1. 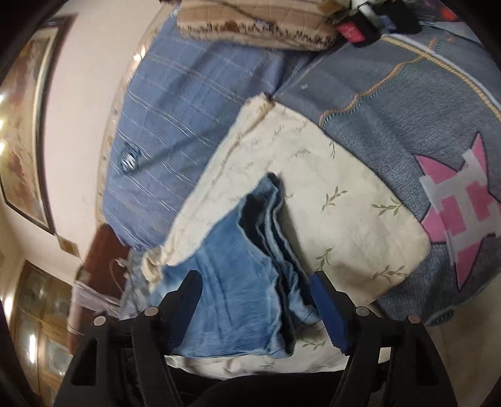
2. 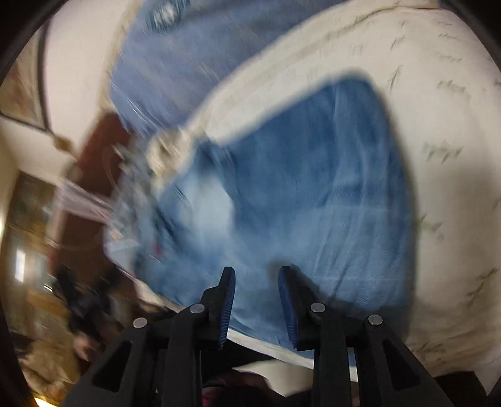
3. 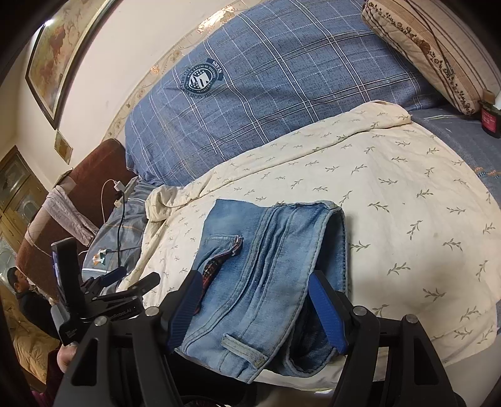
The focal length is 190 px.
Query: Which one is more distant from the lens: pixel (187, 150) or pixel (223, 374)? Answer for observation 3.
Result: pixel (187, 150)
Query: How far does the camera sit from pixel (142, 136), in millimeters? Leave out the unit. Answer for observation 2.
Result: 651
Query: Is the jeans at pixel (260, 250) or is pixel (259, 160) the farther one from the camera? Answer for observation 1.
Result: pixel (259, 160)
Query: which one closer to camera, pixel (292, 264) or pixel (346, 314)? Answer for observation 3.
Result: pixel (346, 314)
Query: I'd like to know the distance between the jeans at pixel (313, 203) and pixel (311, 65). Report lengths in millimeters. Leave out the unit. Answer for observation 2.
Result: 189
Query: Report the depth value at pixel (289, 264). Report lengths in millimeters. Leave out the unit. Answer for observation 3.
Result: 173
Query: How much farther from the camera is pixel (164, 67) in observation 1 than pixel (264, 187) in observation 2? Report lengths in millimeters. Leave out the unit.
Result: 218
